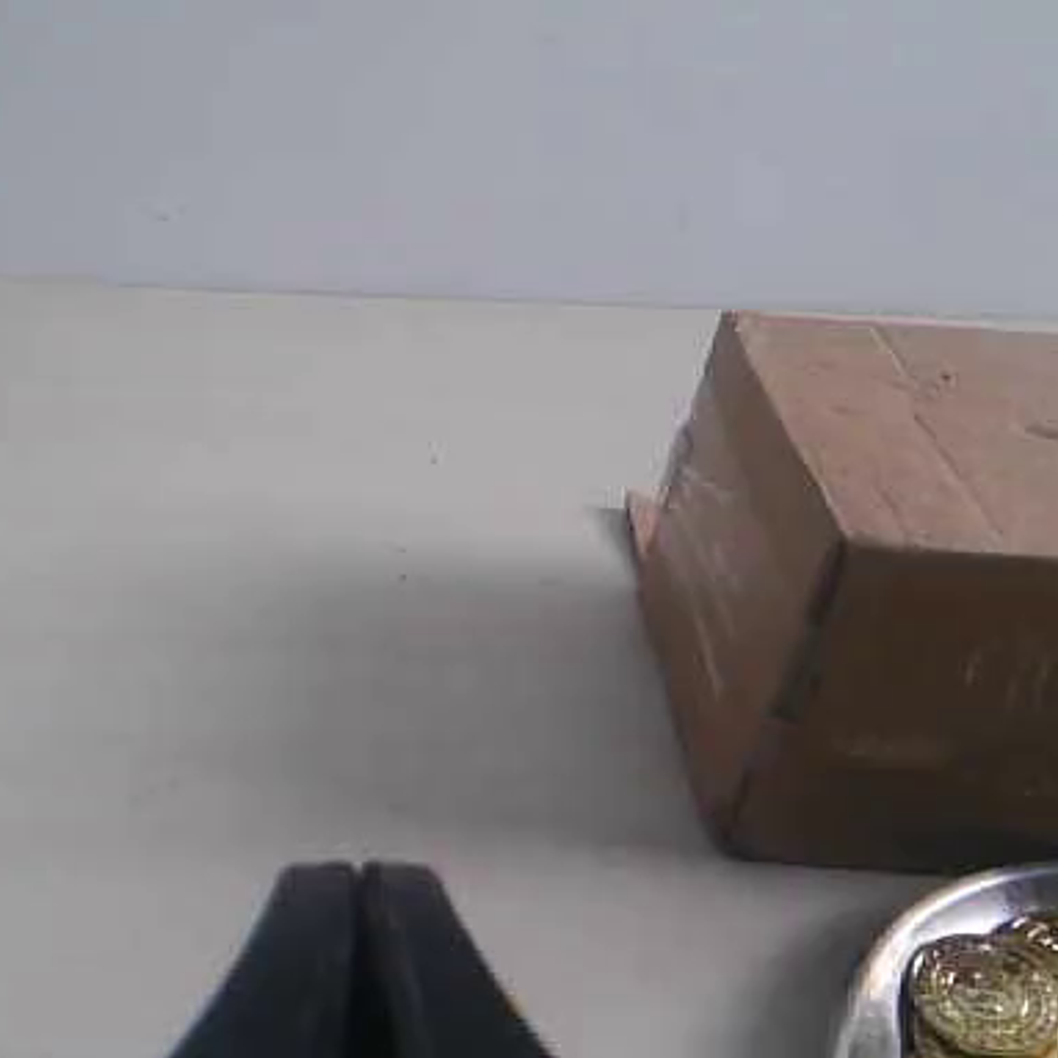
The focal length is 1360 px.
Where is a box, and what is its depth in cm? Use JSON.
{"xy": [943, 553], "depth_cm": 31.3}
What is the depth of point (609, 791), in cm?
39.4
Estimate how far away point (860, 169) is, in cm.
65.8
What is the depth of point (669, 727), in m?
0.419
